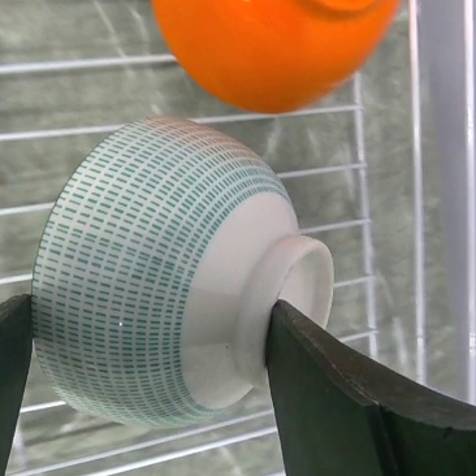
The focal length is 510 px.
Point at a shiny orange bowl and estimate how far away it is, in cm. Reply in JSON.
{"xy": [273, 16], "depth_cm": 19.3}
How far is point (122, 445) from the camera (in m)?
0.273
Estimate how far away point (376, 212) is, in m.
0.293
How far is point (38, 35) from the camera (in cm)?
23.4
